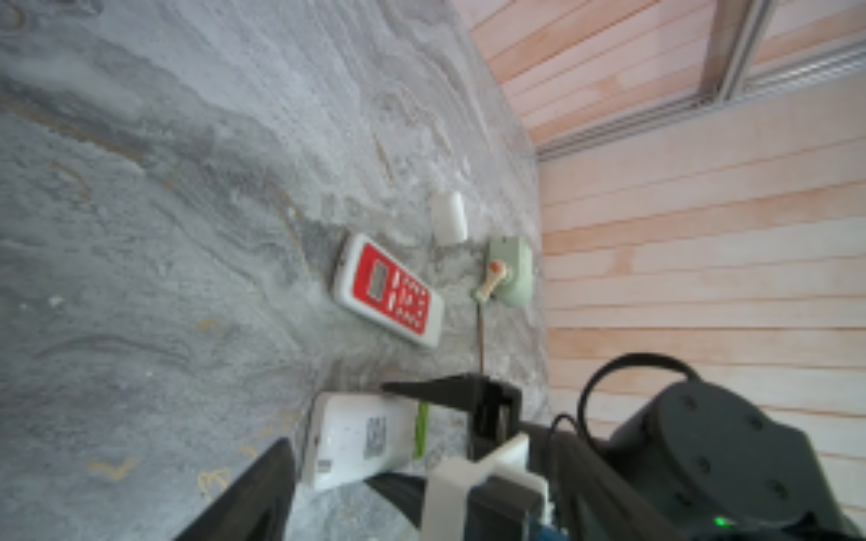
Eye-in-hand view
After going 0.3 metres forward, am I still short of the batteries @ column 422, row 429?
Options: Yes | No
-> No
